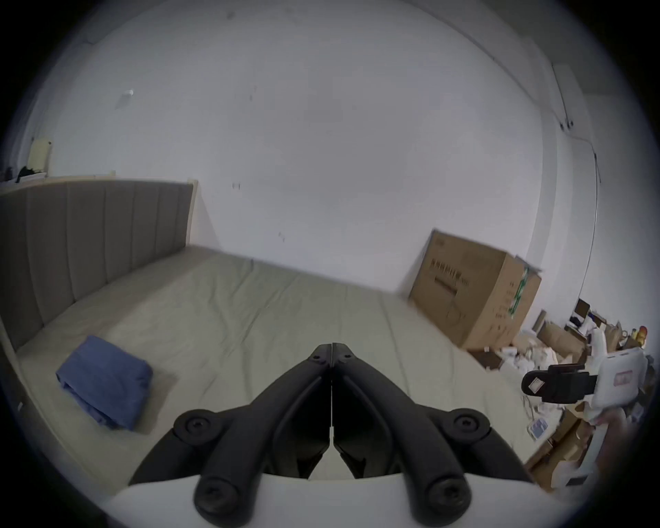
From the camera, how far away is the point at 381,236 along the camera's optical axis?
1.171 metres

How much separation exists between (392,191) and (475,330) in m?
0.896

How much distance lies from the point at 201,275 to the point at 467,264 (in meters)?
1.261

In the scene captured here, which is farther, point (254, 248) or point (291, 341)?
point (254, 248)

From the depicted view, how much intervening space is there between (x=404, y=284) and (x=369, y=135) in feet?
3.250

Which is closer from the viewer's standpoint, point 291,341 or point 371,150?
point 291,341

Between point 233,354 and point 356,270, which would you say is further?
point 356,270

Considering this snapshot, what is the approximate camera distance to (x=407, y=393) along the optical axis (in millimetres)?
433

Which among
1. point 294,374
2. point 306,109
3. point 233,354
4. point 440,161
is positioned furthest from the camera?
point 440,161

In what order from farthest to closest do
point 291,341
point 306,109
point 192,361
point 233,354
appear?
1. point 306,109
2. point 291,341
3. point 233,354
4. point 192,361

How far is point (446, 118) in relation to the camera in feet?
3.152

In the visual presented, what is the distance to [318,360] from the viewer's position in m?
0.090

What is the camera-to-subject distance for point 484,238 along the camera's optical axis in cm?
128.5

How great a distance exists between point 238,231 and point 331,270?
606 mm

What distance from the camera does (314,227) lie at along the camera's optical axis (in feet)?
3.617

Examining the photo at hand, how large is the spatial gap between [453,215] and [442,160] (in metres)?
0.402

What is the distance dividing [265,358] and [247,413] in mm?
449

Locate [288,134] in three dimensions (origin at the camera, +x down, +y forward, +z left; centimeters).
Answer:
(-72.6, 92.0, 23.5)

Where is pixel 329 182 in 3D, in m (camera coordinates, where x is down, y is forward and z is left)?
(-0.466, 1.036, 0.005)

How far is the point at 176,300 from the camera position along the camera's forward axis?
50.2cm

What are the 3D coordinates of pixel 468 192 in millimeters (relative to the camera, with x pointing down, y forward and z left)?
(-537, 1149, -1017)

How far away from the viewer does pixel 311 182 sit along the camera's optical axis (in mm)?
1023

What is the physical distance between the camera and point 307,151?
3.170 feet
